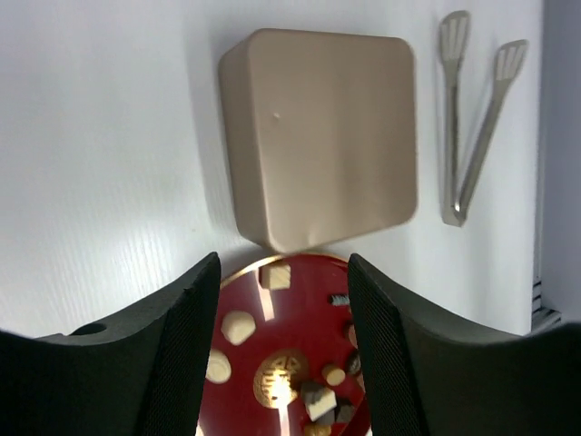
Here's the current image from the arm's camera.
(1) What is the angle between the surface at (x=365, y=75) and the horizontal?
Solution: 1 deg
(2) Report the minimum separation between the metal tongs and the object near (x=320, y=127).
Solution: 12.1 cm
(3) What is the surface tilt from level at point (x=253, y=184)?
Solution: 89 deg
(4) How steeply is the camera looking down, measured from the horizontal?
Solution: 59 deg
